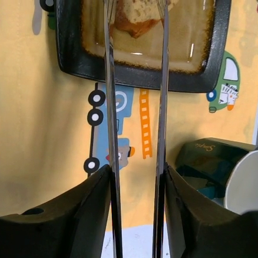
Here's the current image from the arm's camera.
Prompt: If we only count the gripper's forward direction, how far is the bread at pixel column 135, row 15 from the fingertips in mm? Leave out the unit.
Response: 164

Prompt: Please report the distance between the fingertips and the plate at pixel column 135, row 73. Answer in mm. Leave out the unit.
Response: 136

